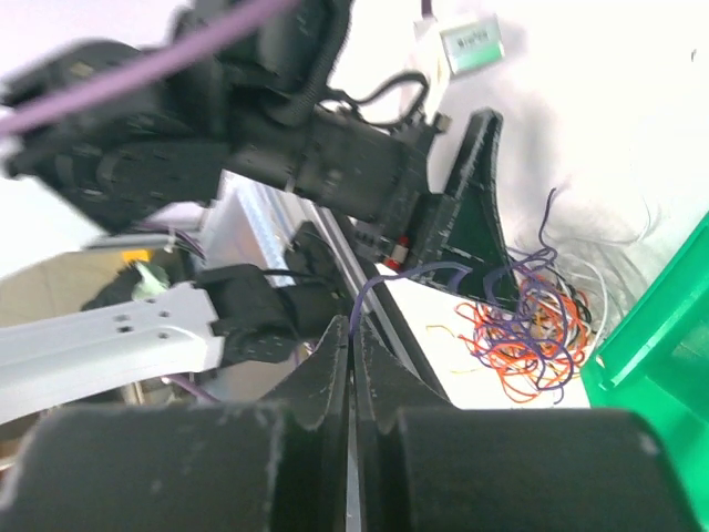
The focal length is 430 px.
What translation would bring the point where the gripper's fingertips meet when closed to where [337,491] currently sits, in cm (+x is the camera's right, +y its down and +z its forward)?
(0.0, 1.2, -9.1)

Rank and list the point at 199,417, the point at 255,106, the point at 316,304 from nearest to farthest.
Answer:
the point at 199,417 < the point at 255,106 < the point at 316,304

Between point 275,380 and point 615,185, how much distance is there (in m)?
0.47

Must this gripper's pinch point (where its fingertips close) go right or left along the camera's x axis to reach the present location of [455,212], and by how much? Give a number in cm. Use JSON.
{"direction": "right", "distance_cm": 5.8}

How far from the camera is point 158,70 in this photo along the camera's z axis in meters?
0.18

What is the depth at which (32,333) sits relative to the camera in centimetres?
29.8

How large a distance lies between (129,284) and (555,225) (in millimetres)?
784

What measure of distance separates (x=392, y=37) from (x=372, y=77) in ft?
0.12

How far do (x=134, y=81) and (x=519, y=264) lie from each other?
0.25 metres

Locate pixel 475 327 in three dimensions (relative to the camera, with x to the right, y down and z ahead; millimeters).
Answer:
(93, 39, 319)

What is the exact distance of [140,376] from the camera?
1.108 feet

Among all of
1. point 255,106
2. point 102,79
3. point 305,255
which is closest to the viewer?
point 102,79

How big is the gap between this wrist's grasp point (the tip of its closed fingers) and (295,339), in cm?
26.5

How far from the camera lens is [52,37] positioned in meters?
0.41

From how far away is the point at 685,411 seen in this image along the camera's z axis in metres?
0.23

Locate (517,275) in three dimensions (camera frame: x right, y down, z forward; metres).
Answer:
(0.114, 0.000, 0.292)

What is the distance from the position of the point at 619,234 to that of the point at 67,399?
393 millimetres

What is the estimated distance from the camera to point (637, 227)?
25.2 centimetres

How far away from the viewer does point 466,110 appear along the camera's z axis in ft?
1.07

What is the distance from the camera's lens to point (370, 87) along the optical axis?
0.40 meters

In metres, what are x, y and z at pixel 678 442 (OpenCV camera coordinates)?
(0.163, 0.083, 0.209)

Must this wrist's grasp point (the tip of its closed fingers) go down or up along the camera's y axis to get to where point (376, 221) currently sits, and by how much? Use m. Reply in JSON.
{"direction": "up", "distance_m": 0.049}

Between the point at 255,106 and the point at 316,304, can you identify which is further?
the point at 316,304

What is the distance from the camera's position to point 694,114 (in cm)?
22.5

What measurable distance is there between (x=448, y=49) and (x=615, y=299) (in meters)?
0.18

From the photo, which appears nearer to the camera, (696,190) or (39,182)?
(39,182)

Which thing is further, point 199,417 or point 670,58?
point 670,58
